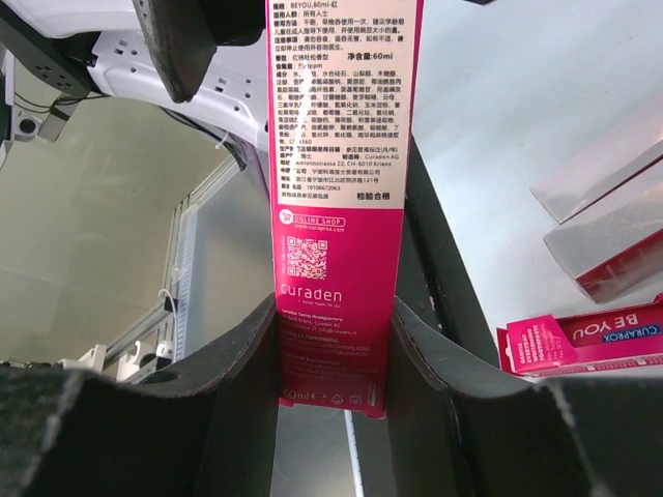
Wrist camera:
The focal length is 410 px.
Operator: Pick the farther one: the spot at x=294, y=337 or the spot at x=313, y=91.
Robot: The spot at x=294, y=337
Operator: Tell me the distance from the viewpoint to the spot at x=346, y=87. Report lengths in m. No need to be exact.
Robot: ~0.10m
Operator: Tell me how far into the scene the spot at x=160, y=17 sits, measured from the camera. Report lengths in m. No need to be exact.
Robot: ~0.11m
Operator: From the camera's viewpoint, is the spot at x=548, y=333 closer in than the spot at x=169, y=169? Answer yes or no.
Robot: Yes
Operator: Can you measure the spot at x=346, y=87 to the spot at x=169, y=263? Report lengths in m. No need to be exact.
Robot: ~0.91m
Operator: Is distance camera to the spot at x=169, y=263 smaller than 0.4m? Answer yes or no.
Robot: No
